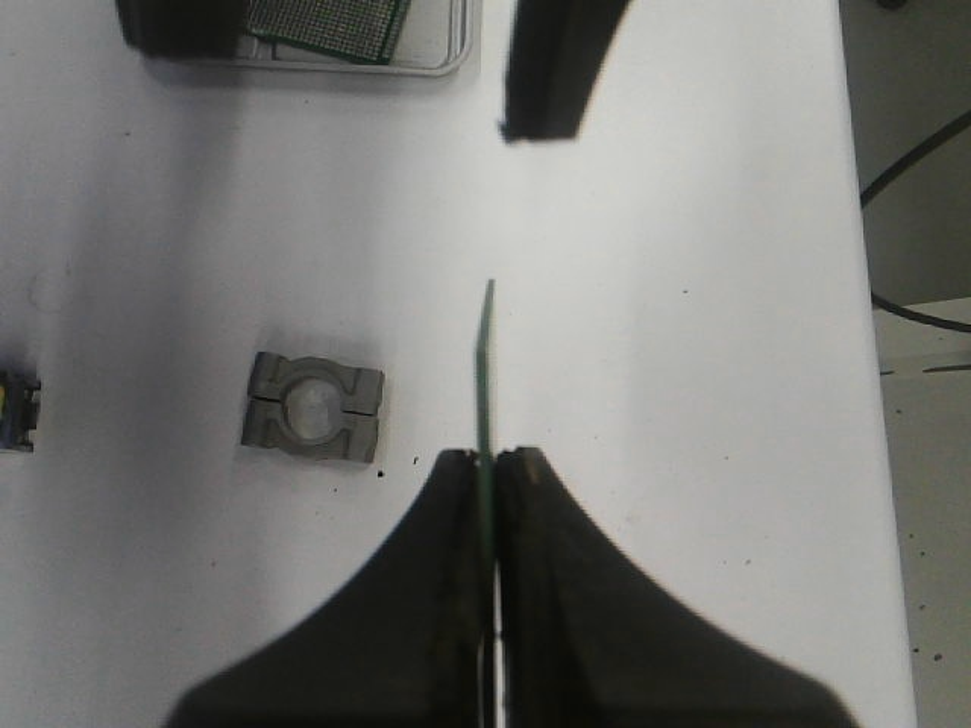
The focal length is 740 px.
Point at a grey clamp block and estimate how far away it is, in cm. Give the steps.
Location: (314, 405)
Edge pixels: (251, 399), (376, 417)
Span in the image = √((376 − 251)² + (417 − 399)²) = 126 px
Actual span ≈ 5.0 cm
Depth = focal length × actual span ÷ span in the image = 740 × 5.0 ÷ 126 = 29.4 cm
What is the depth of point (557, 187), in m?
0.34
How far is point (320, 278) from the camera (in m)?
0.32
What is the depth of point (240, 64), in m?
0.34
